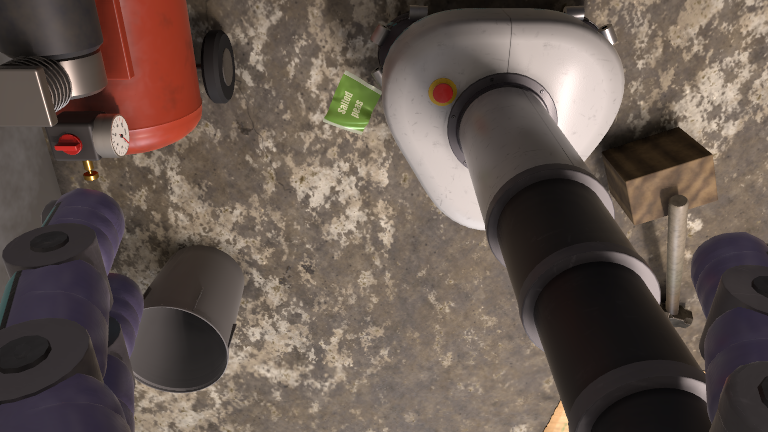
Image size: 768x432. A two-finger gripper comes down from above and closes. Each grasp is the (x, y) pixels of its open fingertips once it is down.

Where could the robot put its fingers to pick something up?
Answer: [[192, 64], [233, 62]]

